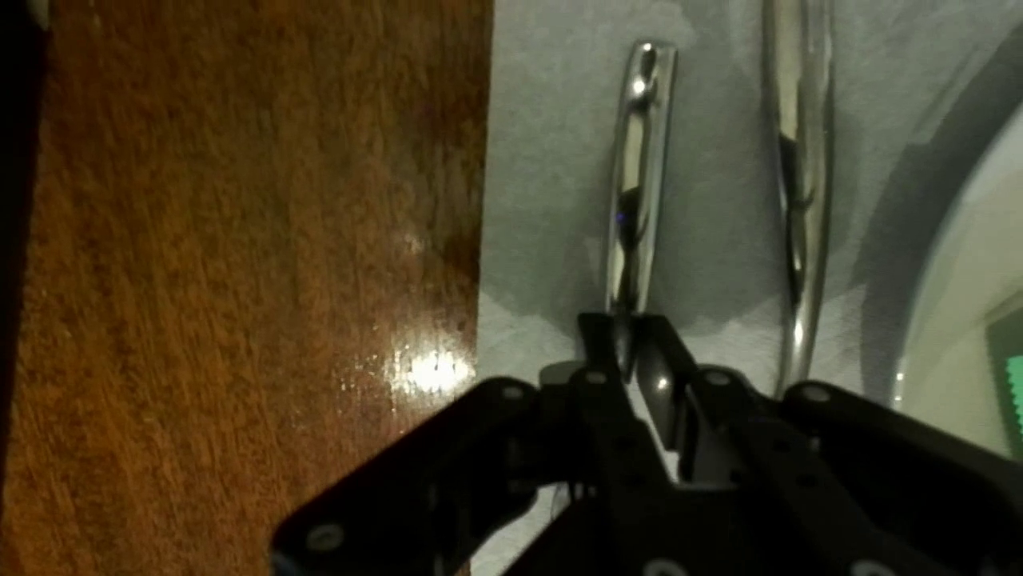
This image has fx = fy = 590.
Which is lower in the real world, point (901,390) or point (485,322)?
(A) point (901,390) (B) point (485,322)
(B) point (485,322)
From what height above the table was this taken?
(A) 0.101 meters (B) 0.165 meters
(B) 0.165 meters
